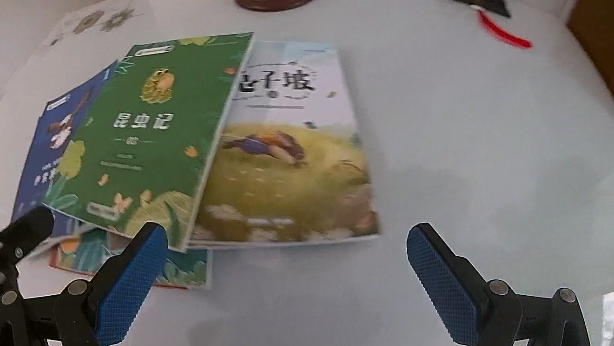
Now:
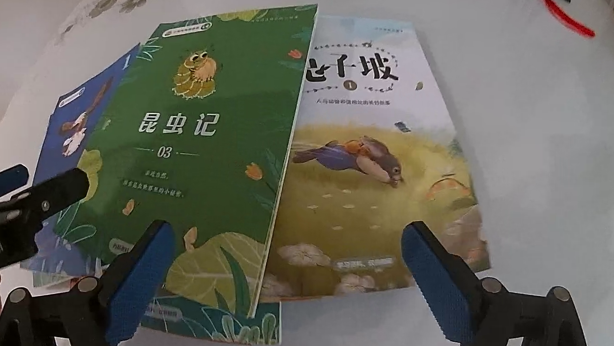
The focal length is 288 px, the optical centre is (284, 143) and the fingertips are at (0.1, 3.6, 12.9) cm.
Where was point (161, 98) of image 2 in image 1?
[131, 102]
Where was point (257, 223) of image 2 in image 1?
[190, 185]
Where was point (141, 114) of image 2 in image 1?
[116, 114]
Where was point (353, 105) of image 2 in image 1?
[273, 109]
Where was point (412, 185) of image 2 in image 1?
[313, 167]
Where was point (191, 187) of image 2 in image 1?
[148, 164]
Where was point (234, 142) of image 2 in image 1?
[180, 133]
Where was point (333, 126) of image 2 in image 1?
[255, 124]
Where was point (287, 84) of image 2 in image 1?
[221, 92]
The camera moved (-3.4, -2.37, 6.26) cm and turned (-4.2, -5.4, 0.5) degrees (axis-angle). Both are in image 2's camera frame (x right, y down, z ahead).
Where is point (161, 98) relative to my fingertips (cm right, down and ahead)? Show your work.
In image 1: (131, 102)
Lens distortion: too large to triangulate
Depth ≈ 20.0 cm
Right of the camera ≈ -9.3 cm
Down from the camera ≈ -3.4 cm
Offset = (right, down, depth) - fingertips = (-9.3, -3.4, 20.0) - (0.1, 3.6, 12.9) = (-9.4, -7.0, 7.1) cm
Would closing now pinch that exact spot? no
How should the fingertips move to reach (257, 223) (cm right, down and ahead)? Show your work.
In image 1: (190, 185)
Lens distortion: small
Corrected for the turn = (190, 185) rotated by (4.2, 5.4, -0.5) degrees = (220, 163)
Disparity in y = 163 - 223 = -60 px
Pixels from centre = 163 - 143 = 20 px
Depth = (focal length * move down - pixels from centre * move ahead) / disparity = (288 * (-2.37) - 20 * 6.26) / (-60) = (-682.56 - 125.2) / (-60) = -807.76 / (-60) = 13.5 cm
Right of the camera = (x - centre x) * depth / focal length = (257 - 284) * 13.5 / 288 = -1.3 cm
Down from the camera = (y - centre y) * depth / focal length = (223 - 143) * 13.5 / 288 = 3.8 cm
Offset = (right, down, depth) - fingertips = (-1.3, 3.8, 13.5) - (0.1, 3.6, 12.9) = (-1.4, 0.2, 0.6) cm
Would closing now pinch that exact spot? maybe
